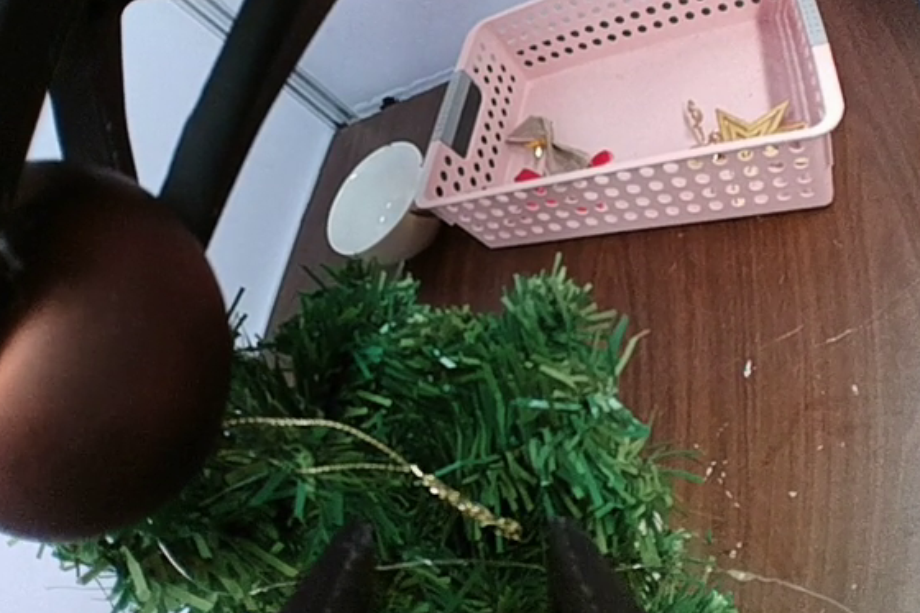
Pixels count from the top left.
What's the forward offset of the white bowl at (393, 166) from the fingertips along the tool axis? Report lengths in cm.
To be level with the white bowl at (393, 166), the gripper must still advance 44.2 cm.
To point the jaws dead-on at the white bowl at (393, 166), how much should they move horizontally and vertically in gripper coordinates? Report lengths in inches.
The in-plane displacement from the gripper axis to the white bowl at (393, 166) amounts to 2.6 in to the left and 1.9 in down.
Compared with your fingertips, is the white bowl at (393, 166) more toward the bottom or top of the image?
The white bowl at (393, 166) is closer to the top edge than the fingertips.
